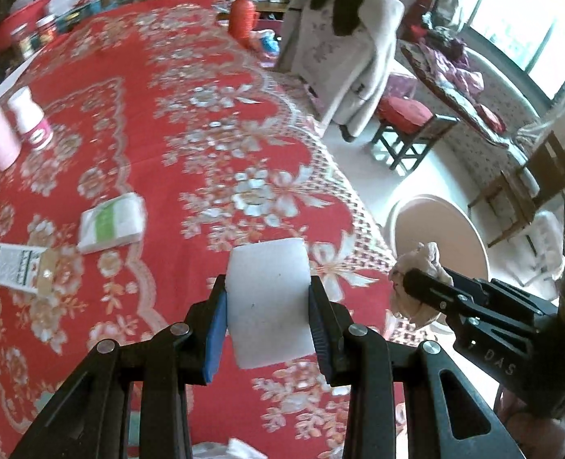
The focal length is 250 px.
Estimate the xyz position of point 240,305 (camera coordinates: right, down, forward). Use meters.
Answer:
(-0.018, 0.033, 0.106)

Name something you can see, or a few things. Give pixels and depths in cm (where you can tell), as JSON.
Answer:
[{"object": "small carton", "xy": [21, 269]}, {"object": "white-green tissue pack", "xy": [113, 222], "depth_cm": 21.0}, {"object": "white bottle", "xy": [33, 122]}, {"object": "wad", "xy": [425, 260], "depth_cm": 15.2}, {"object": "red floral tablecloth", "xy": [198, 128], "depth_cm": 31.4}, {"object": "white foam block", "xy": [269, 295], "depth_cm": 10.6}]

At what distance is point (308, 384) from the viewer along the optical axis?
0.200 m

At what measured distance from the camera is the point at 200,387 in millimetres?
180

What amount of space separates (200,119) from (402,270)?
320mm

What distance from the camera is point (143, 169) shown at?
0.268 metres

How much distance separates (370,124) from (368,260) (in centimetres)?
172.6

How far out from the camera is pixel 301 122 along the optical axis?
14.12 inches

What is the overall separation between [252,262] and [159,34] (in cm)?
69.7

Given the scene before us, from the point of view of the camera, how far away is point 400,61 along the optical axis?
192.5 cm

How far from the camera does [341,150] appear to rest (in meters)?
1.457

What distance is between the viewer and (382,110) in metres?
1.279

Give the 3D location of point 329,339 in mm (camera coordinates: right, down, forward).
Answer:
(17, 39, 82)

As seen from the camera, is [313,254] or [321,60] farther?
[321,60]

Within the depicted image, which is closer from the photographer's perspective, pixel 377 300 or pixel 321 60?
pixel 377 300

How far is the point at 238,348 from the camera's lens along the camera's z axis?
10.6cm

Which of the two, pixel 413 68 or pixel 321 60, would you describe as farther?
pixel 413 68

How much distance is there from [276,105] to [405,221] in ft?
1.110
